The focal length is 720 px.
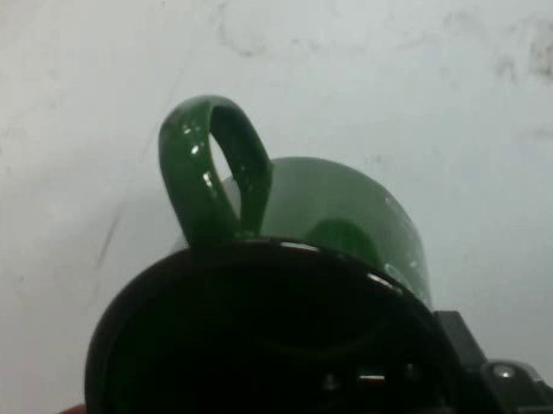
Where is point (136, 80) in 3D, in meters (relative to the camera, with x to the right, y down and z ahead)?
(-0.063, -0.057, 0.333)

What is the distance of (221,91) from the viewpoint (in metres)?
0.329

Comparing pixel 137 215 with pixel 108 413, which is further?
pixel 137 215

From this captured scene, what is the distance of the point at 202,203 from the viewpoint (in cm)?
14.0

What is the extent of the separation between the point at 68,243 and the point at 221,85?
9.7 cm

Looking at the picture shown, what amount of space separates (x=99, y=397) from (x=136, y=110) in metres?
0.193

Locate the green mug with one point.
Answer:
(332, 234)

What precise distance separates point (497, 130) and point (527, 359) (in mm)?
100

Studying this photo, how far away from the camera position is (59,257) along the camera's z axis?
1.045 feet

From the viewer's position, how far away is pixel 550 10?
0.326 meters

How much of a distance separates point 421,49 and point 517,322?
0.421 ft

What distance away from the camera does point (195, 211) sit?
140 mm

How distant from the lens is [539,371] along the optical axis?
295 mm

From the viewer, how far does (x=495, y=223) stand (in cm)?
30.8

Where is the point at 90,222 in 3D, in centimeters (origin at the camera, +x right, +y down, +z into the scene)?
(-8.1, 0.7, 32.1)

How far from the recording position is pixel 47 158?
1.077ft

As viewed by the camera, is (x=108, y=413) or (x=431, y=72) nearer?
(x=108, y=413)

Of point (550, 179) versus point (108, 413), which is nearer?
point (108, 413)
